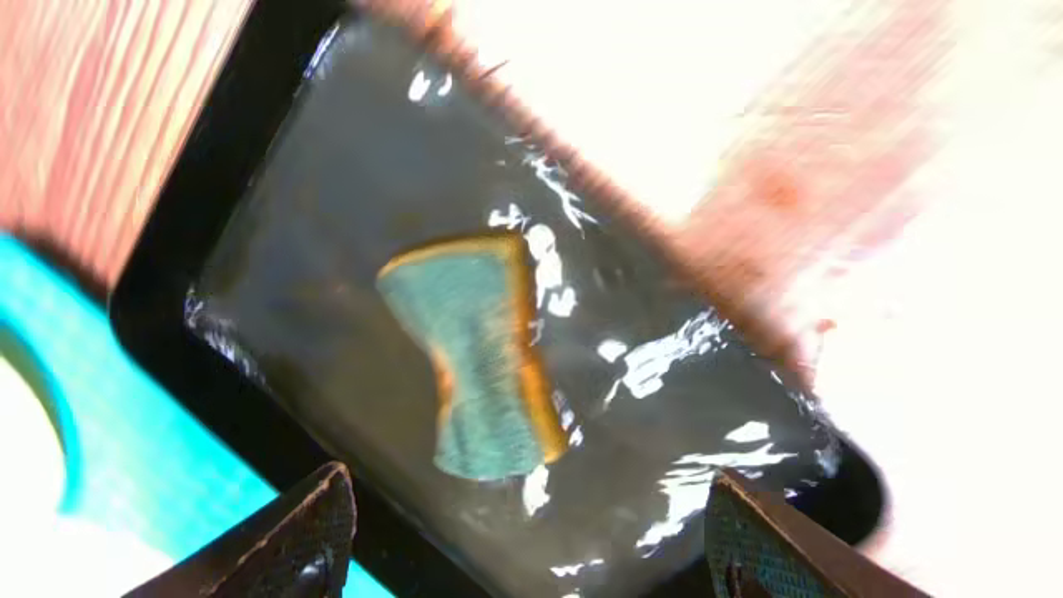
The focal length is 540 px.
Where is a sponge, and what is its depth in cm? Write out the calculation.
Position in the image: (474, 356)
Endpoints: (447, 242), (494, 478)
Span in the image = √((494 − 447)² + (478 − 242)²) = 241 px
True span ≈ 9.8 cm
Distance = focal length × true span / span in the image = 540 × 9.8 / 241 = 22.0 cm
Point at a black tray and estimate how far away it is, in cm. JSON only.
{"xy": [301, 218], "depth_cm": 23.5}
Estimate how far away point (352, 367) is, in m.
0.251
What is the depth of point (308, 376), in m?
0.259
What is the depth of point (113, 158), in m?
0.257
